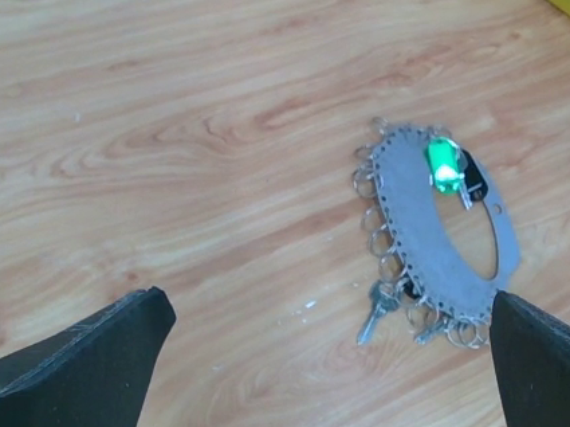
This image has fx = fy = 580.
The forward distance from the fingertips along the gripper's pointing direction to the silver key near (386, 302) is 15 centimetres.
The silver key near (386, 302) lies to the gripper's right.
